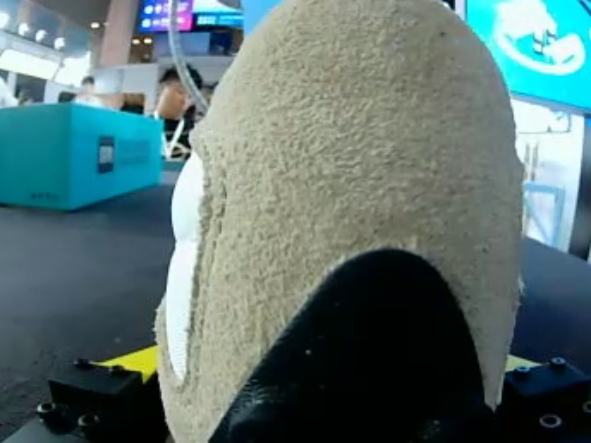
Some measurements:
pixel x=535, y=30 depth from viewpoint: 4.0 feet
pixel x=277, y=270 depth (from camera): 0.2 feet
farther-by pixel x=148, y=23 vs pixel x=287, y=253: 19.3 feet
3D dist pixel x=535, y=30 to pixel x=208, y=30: 21.4 feet
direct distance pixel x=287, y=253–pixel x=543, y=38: 6.0 feet
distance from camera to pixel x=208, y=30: 20.8 feet
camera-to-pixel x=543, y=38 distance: 4.0 feet
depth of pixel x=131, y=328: 0.6 feet
